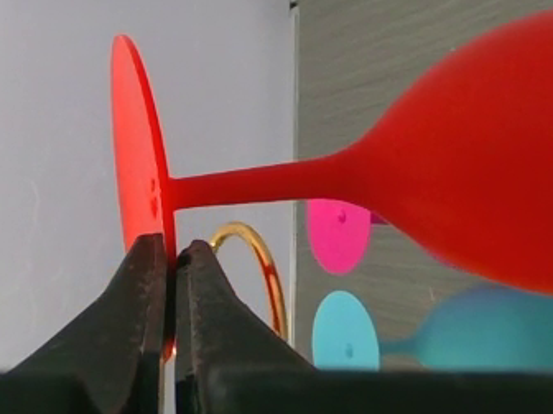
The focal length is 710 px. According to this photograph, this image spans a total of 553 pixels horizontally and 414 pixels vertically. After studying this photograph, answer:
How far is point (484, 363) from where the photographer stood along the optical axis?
0.47m

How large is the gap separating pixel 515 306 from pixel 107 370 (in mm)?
459

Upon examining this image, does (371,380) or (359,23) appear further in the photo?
(359,23)

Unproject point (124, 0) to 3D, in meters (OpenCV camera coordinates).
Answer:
(-0.188, -0.254, 0.847)

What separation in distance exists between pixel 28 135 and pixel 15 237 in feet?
0.39

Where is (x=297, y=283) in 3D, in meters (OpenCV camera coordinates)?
(0.021, 0.089, 0.856)

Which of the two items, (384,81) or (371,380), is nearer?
(371,380)

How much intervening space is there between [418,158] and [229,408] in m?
0.14

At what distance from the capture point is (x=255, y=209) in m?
0.94

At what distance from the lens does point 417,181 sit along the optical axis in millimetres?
166

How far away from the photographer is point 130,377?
0.241 ft

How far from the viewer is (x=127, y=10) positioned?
0.85 meters

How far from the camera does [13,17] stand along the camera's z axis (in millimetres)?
787

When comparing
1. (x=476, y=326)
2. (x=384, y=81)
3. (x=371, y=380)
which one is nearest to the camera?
(x=371, y=380)

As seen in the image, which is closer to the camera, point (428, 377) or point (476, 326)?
point (428, 377)

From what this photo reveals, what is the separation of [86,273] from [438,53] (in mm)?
466

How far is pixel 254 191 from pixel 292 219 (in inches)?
28.02

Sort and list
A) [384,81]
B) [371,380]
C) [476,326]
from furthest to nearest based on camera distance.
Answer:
[384,81] > [476,326] > [371,380]

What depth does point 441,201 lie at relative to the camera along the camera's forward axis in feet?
0.54

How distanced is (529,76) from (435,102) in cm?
2.1

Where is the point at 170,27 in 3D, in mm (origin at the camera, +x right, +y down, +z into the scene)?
(-135, -227, 875)

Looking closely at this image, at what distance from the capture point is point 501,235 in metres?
0.17

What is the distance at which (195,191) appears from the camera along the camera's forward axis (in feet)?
0.50
